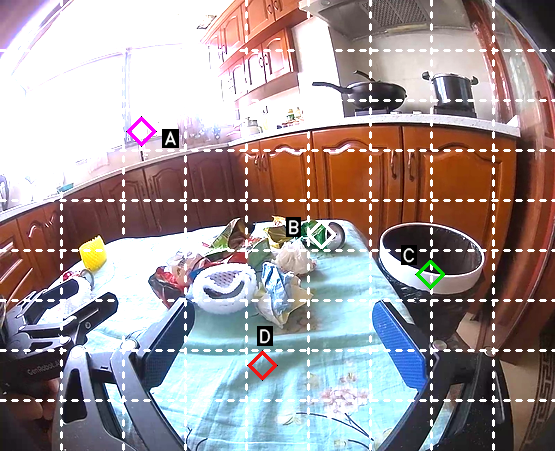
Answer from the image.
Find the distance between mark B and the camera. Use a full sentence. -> Mark B is at a depth of 36.3 cm.
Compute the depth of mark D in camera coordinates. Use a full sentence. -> The camera is separated from mark D by 18.1 cm.
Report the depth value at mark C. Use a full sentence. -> Looking through the camera, mark C is about 23.3 cm away.
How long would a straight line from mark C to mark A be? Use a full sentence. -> The segment joining mark C and mark A has a length of 231.3 cm.
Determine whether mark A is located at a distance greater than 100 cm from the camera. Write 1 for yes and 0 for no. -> 1
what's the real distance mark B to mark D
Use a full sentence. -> Taking depth into account, mark B and mark D are 24.0 cm apart.
